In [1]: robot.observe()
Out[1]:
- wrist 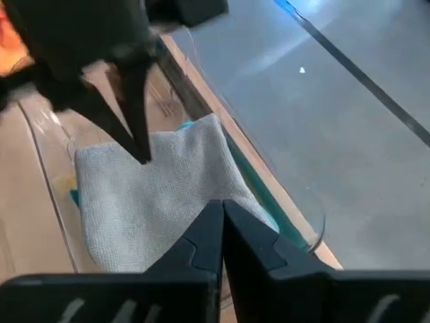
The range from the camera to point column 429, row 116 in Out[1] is 1.6m.
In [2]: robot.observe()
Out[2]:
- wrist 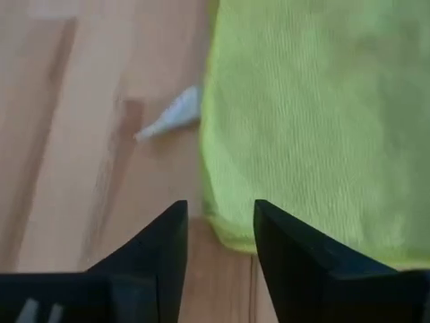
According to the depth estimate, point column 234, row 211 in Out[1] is 0.1m from the camera.
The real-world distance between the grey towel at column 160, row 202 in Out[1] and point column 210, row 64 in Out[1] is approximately 1.5m.
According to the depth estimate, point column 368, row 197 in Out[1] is 1.3m from the camera.
